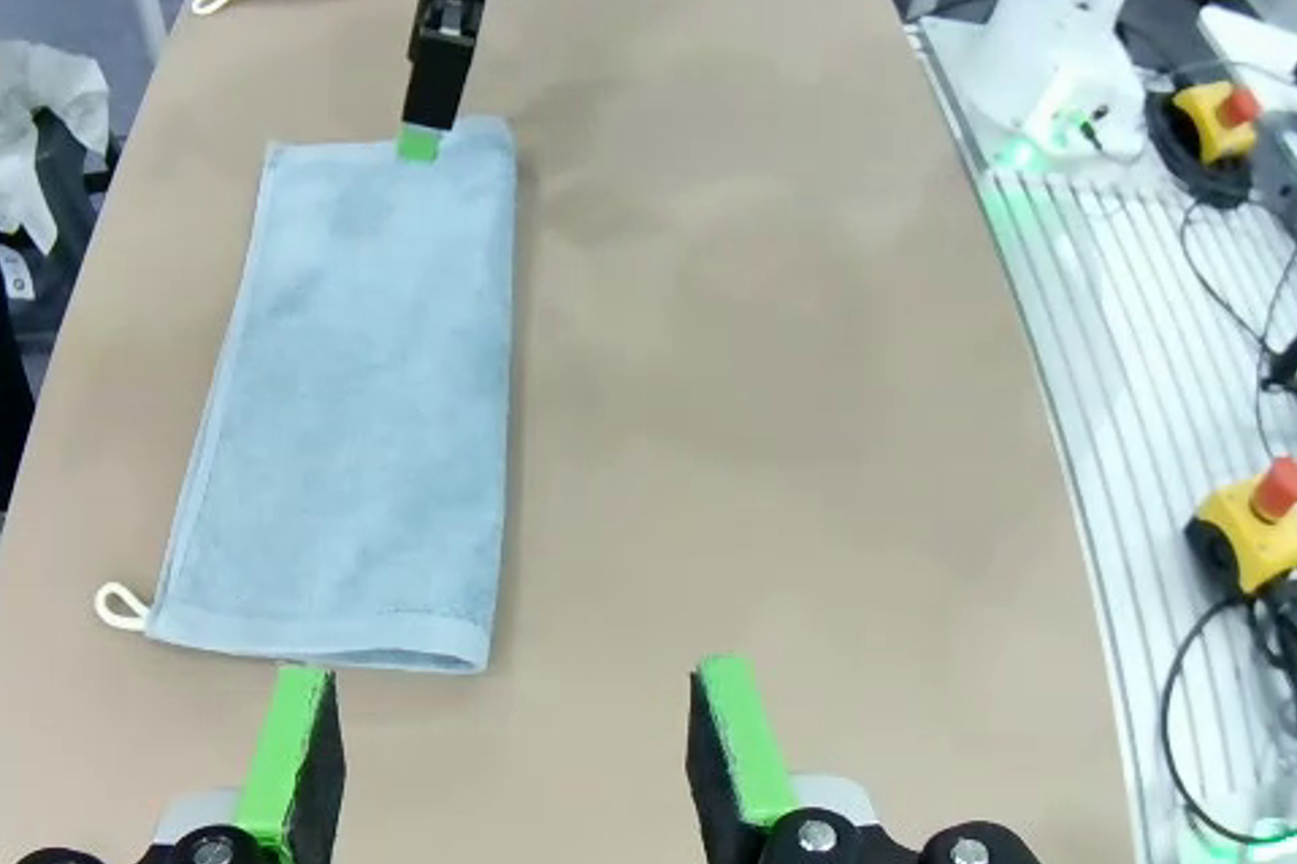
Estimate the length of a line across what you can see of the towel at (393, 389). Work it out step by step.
Physical span ≈ 16.8 cm
Edge pixels: (217, 371), (510, 402)
Span in the image = √((510 − 217)² + (402 − 371)²) = 295 px
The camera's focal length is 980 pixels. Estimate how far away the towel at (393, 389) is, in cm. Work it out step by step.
Distance = focal length × physical span ÷ span in the image = 980 × 16.8 ÷ 295 = 55.8 cm
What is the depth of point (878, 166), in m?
0.637
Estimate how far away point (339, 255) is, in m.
0.585
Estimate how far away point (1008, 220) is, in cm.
80.6
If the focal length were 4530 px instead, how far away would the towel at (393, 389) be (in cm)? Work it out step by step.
Distance = focal length × physical span ÷ span in the image = 4530 × 16.8 ÷ 295 = 258.0 cm
